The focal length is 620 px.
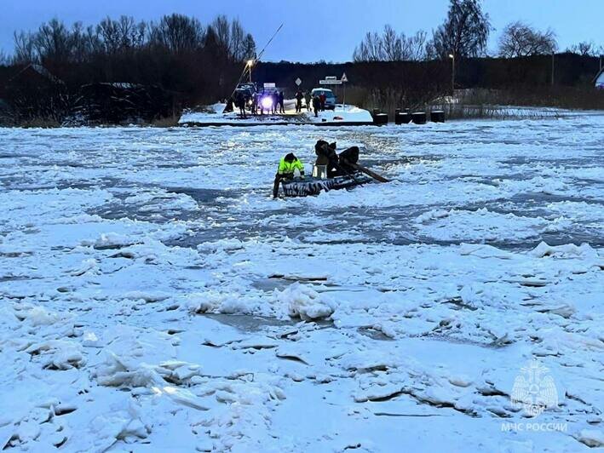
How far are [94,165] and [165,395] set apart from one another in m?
13.9

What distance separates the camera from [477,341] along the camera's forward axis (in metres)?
4.82

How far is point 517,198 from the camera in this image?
1098 centimetres

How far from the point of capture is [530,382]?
161 inches

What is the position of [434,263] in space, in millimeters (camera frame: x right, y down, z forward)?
(1475, 411, 6875)

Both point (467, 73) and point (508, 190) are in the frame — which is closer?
point (508, 190)

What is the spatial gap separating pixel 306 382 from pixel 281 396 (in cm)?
26

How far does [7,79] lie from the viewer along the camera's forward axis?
40844mm

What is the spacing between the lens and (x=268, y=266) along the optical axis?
6883 mm

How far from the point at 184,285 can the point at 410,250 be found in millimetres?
2792

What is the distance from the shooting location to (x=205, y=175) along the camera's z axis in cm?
1446

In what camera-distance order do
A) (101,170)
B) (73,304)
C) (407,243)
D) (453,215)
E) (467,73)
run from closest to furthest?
(73,304) → (407,243) → (453,215) → (101,170) → (467,73)

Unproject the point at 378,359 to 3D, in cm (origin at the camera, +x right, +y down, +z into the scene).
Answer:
(55, 95, 443)

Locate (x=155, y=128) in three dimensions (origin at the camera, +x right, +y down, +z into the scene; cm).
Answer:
(-774, -520, 3272)

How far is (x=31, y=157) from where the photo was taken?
1902cm

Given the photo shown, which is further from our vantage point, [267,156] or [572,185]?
[267,156]

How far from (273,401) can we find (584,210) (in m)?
7.47

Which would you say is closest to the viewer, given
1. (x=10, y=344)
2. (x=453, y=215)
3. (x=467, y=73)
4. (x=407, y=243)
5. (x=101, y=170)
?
(x=10, y=344)

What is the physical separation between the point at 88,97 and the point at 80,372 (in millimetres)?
39472

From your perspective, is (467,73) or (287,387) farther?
(467,73)

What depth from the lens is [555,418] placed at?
3.65 m

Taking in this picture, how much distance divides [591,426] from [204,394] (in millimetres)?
2328

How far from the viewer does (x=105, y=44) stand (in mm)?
74312
